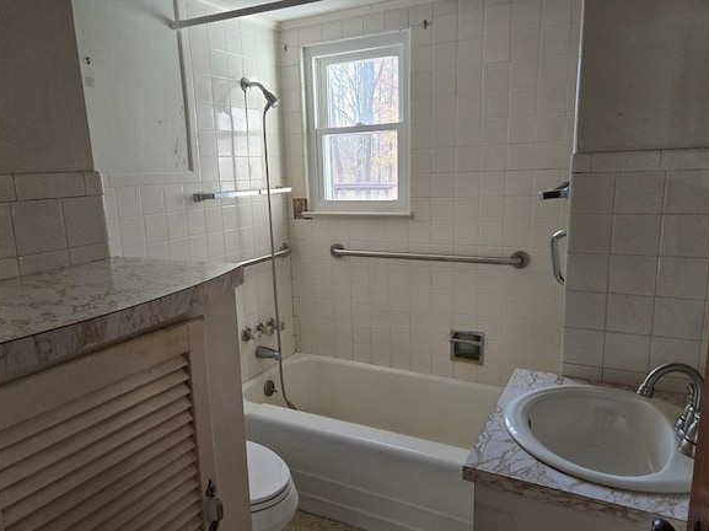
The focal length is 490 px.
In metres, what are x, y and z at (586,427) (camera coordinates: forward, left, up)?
(1.47, -0.68, -0.48)

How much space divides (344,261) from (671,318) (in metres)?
1.69

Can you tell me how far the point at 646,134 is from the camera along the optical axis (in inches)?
55.9

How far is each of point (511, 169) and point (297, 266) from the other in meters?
1.31

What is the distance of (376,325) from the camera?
2.80 metres

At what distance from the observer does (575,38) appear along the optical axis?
2150mm

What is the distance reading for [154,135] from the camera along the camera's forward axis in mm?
2031

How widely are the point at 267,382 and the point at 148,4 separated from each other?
1860 millimetres

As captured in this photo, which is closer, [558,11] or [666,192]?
[666,192]

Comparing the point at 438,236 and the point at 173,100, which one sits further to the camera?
the point at 438,236

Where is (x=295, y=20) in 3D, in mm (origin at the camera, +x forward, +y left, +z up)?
(2661, 317, 1309)

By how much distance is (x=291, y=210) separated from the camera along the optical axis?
2908mm

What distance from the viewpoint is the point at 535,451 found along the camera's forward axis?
47.0 inches

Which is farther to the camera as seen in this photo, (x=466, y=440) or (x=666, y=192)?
(x=466, y=440)

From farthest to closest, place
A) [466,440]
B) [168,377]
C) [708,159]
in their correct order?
[466,440] > [708,159] > [168,377]

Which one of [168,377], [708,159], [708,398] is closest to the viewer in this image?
[708,398]

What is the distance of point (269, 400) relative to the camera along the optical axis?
2.71m

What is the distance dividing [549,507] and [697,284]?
0.77 metres

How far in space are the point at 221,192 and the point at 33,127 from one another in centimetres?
128

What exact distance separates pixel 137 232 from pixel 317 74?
1.38m

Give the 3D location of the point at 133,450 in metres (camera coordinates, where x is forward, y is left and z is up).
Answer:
(0.77, 0.35, -0.29)

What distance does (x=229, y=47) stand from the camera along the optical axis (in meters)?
2.39

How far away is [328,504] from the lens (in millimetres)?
2064
